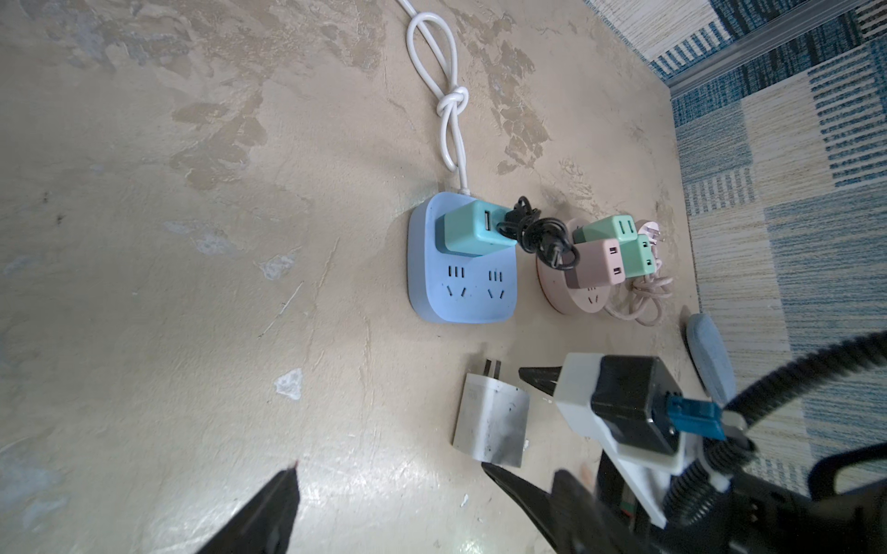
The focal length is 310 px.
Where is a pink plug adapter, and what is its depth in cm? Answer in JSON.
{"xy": [598, 270], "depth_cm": 32.6}
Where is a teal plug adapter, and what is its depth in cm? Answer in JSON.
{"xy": [639, 260], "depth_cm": 33.4}
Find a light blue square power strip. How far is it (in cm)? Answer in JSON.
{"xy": [463, 289], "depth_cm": 25.0}
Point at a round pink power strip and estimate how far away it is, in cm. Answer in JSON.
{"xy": [571, 301], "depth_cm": 35.1}
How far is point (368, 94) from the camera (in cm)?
24.0
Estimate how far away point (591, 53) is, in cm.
44.6
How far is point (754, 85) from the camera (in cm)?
61.2
